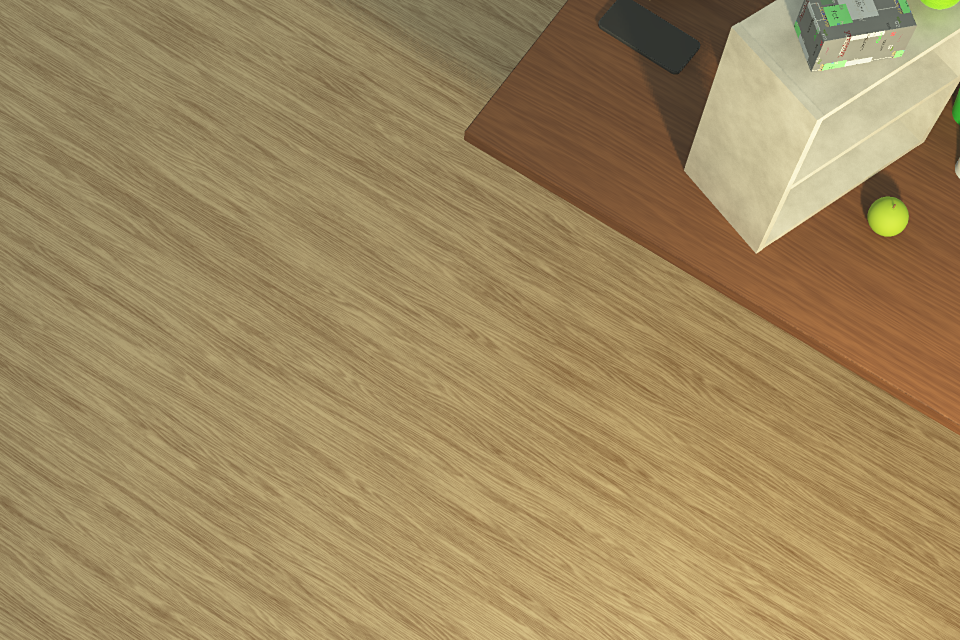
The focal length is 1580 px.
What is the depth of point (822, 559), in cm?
296.9
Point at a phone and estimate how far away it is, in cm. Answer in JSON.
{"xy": [649, 35], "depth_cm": 253.5}
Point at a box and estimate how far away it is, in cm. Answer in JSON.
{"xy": [853, 31], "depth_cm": 201.8}
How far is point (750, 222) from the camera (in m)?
2.351
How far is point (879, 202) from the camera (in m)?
2.382
